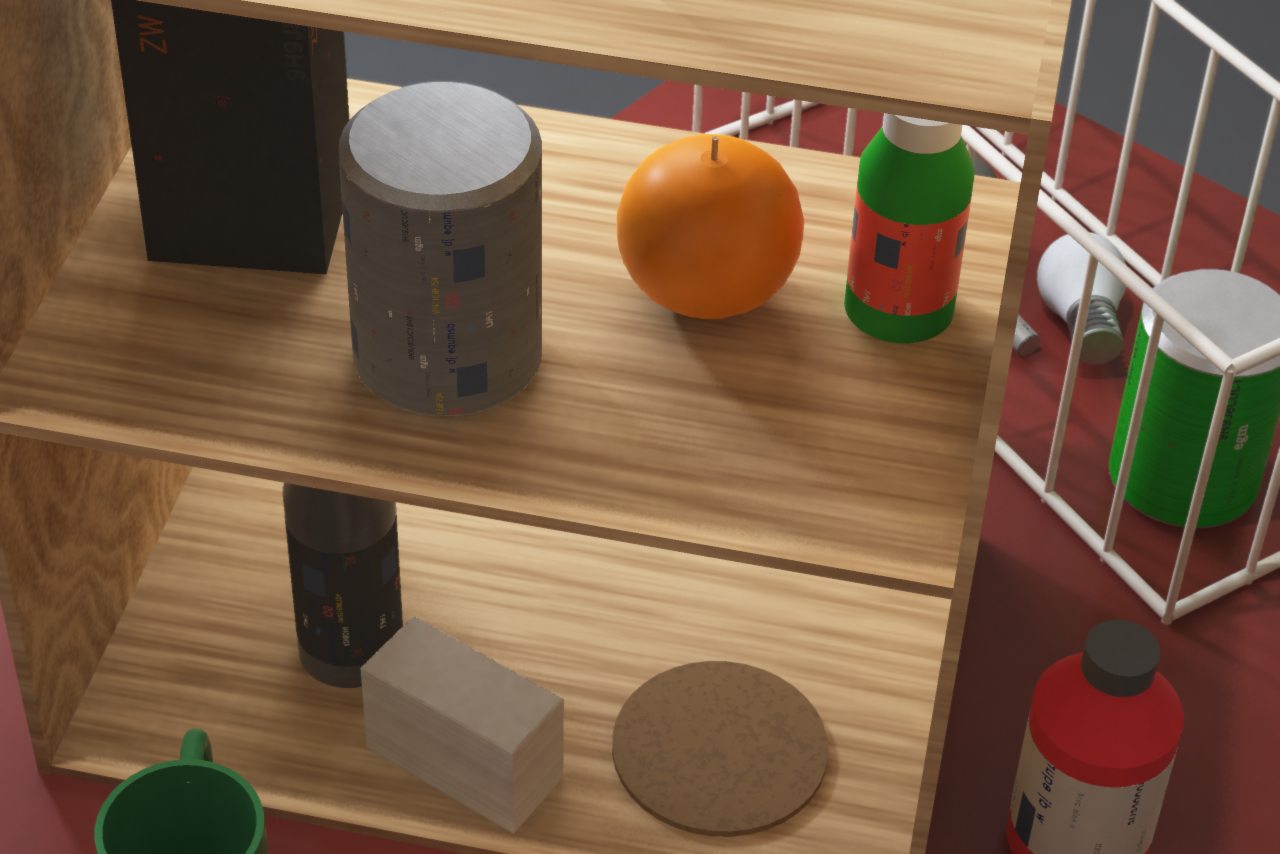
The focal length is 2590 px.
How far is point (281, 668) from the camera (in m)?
1.179
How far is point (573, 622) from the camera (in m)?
1.203
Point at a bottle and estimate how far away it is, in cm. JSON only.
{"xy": [1097, 749], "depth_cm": 104.7}
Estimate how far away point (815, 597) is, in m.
1.218
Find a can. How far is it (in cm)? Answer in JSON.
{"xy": [1193, 397], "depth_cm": 120.3}
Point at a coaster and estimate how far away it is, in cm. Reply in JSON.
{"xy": [720, 748], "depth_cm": 114.7}
